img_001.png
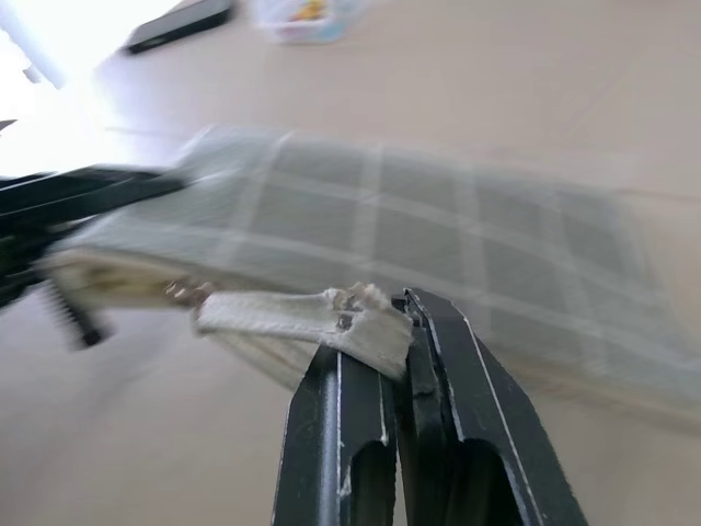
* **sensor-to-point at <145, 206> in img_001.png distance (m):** 0.162
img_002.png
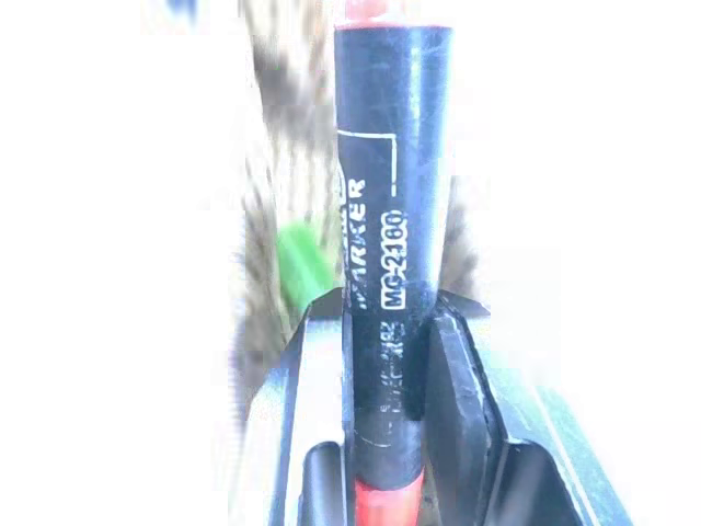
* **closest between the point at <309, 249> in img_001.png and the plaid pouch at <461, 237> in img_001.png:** point at <309, 249> in img_001.png
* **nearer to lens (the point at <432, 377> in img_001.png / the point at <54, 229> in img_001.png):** point at <432, 377> in img_001.png
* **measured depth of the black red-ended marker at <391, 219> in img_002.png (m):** 0.067
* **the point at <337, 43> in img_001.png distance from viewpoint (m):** 0.438
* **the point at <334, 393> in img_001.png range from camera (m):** 0.062
